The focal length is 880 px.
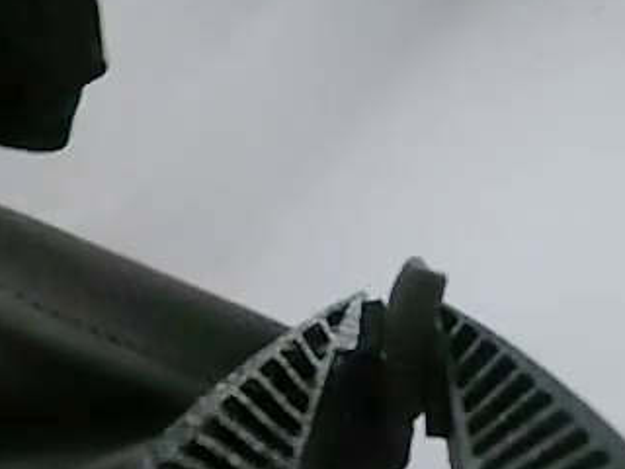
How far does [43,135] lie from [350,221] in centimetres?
36.7

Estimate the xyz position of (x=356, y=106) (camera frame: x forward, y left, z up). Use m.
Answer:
(1.273, -0.063, 0.184)

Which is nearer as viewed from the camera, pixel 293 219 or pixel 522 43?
pixel 522 43

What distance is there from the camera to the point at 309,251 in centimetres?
111.5

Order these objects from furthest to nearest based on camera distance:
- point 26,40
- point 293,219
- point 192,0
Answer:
1. point 192,0
2. point 293,219
3. point 26,40

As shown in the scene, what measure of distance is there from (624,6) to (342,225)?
0.413 meters

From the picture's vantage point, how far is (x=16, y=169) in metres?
1.488

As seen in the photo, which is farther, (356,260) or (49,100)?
(356,260)

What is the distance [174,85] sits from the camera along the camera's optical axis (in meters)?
1.552

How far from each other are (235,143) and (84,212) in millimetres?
312

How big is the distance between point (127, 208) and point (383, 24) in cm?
50.1

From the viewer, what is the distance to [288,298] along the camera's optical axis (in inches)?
42.59

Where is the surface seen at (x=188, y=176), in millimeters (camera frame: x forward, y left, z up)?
(1387, 187, 88)

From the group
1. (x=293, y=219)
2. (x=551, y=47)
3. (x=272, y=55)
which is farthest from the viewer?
(x=272, y=55)

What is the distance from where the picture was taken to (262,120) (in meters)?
1.355

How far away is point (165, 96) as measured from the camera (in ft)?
5.075

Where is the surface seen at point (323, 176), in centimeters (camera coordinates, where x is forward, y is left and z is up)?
(120.9, -1.5, 7.8)

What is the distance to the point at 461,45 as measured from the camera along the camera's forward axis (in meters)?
1.118

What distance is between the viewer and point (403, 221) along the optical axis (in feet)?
3.236

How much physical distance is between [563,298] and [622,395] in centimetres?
12.1

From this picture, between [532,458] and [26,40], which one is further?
[26,40]

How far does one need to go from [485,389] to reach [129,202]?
4.515ft

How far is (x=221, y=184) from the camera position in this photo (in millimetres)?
1356
